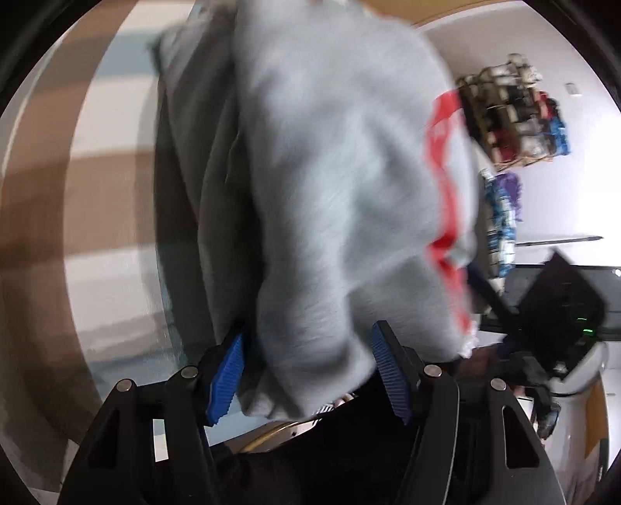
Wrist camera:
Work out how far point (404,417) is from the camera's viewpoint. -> 6.4 cm
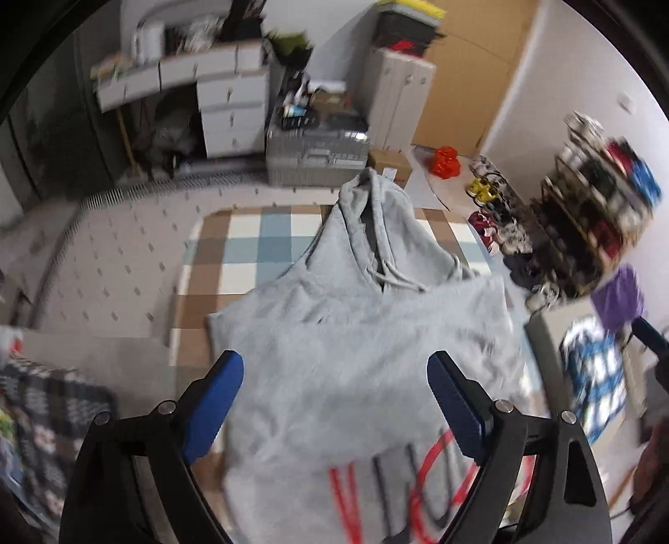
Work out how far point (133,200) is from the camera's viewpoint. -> 98.6 cm
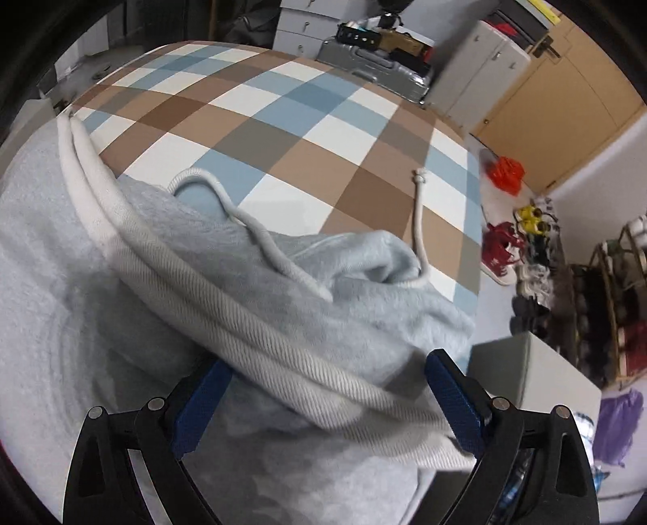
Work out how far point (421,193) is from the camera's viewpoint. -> 22.5 cm
